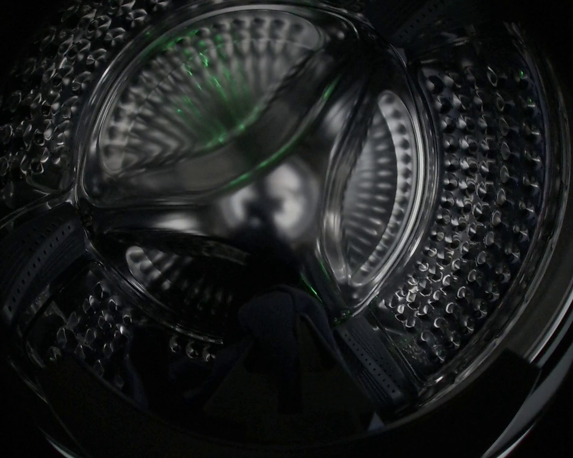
Prompt: Which is the closer of the two, the surface at (383, 287) or the surface at (340, 145)?
Response: the surface at (340, 145)

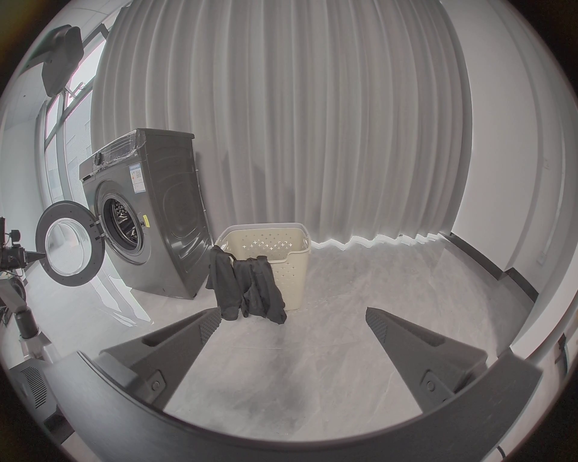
Prompt: Which is the closer of the two, the grey washing machine at pixel (174, 204) or the surface at (240, 210)?
Response: the grey washing machine at pixel (174, 204)

